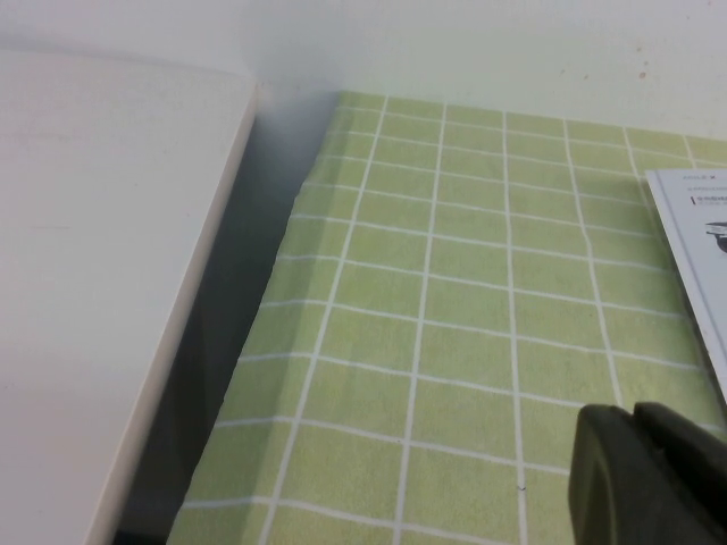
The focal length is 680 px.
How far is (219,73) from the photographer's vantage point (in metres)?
0.60

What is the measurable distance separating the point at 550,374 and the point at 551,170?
8.65 inches

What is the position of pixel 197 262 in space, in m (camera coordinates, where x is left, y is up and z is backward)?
(0.096, 0.011, -0.408)

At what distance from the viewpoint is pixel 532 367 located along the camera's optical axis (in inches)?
13.68

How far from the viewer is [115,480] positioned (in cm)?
28.4

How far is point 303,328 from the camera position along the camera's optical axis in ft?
1.17

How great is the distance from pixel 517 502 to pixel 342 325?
0.13 m

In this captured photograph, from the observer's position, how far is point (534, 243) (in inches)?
17.21

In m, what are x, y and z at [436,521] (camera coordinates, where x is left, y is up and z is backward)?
(-0.031, -0.095, -0.273)

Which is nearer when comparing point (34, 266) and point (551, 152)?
point (34, 266)

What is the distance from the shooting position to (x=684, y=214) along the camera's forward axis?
0.45 meters

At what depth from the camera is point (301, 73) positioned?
23.08 inches

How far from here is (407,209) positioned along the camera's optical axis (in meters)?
0.46

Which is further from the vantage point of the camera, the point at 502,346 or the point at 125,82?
the point at 125,82

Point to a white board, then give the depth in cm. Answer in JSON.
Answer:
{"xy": [103, 285], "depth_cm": 37.5}

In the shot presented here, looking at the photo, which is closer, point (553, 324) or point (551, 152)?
point (553, 324)

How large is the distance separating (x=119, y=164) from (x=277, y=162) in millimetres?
194

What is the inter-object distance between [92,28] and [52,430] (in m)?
0.41
